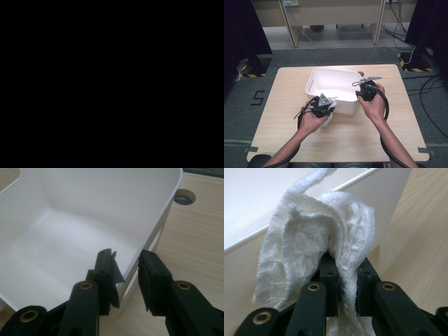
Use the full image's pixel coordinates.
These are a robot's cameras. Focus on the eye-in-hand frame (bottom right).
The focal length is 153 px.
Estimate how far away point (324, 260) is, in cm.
9.2
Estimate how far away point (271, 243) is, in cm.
8.6
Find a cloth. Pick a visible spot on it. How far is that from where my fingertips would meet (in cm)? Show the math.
Where the fingertips would meet: pixel (342, 262), depth ≈ 11.4 cm
Cloth: pixel (314, 238), depth ≈ 8.9 cm
Forward = object depth − fingertip depth = 8.9 − 11.4 = -2.5 cm
Right of the fingertips ≈ -1.8 cm
Down from the fingertips ≈ -1.5 cm
Total distance = √(forward² + right² + down²) = √((-2.5)² + (-1.8)² + (-1.5)²) = 3.4 cm
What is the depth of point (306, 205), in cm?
8.5
